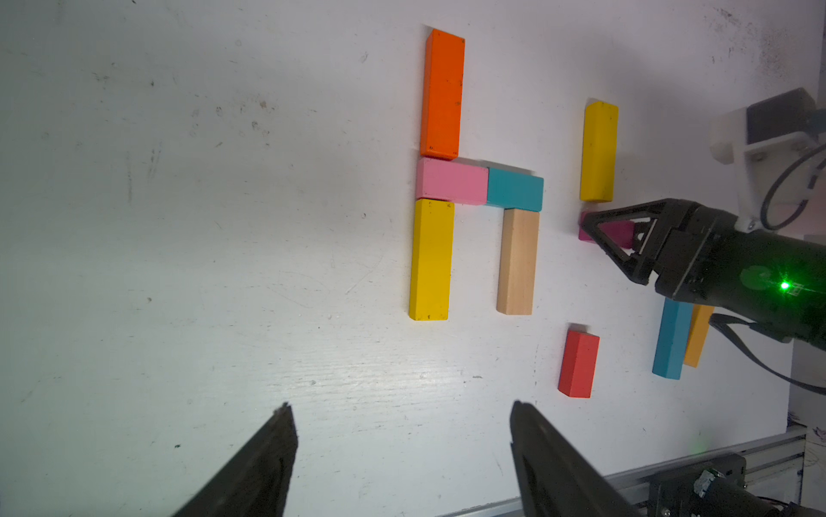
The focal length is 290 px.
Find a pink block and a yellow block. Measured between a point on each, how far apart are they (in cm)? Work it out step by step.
Pink block: pixel (451, 182), depth ≈ 22.9 cm
Yellow block: pixel (434, 212), depth ≈ 22.6 cm
Gap in the image plane ≈ 2.7 cm
Depth gap = 22.9 − 22.6 = 0.3 cm
Distance = √(gap in the image plane² + depth gap²) = √(2.7² + 0.3²) = 2.7 cm
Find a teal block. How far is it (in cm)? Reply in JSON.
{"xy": [514, 191], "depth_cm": 25.0}
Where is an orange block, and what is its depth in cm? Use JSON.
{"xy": [445, 45], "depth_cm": 22.4}
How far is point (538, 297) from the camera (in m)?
0.28
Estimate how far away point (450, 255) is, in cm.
23.2
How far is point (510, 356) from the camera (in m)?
0.28
